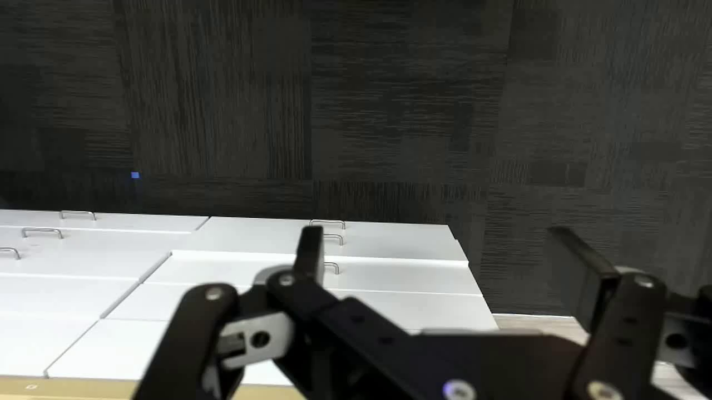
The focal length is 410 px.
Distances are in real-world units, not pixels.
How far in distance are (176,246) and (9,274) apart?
1.164 feet

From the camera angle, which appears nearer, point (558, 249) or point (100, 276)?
point (558, 249)

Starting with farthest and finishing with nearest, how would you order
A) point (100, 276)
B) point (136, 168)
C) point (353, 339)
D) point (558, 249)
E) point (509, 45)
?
1. point (136, 168)
2. point (509, 45)
3. point (100, 276)
4. point (558, 249)
5. point (353, 339)

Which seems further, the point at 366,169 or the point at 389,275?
the point at 366,169

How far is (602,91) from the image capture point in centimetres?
129.9

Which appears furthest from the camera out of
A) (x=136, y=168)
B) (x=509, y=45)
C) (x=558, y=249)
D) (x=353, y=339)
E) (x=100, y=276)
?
(x=136, y=168)

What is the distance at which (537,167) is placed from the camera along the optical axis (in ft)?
4.525

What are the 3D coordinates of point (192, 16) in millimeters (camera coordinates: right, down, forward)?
(-510, -569, 1258)

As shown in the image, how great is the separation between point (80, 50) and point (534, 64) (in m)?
1.433

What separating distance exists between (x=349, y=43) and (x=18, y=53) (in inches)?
41.57

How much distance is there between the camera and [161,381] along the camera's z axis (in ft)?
0.260

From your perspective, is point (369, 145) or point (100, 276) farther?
point (369, 145)

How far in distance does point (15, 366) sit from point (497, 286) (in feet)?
4.534

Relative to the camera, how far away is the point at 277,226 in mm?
1291

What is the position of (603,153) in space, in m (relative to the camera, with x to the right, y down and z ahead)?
(0.816, -0.159, 1.359)

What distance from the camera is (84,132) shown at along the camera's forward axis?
1380mm

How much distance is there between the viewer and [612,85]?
4.240 ft

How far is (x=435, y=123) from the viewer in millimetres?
1342

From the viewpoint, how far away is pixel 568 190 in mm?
1402

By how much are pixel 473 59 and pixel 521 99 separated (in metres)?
0.206

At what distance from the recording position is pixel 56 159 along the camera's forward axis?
4.630 feet

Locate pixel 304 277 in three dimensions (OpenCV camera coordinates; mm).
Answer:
(-16, 22, 118)

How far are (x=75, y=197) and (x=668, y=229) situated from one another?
6.885 ft
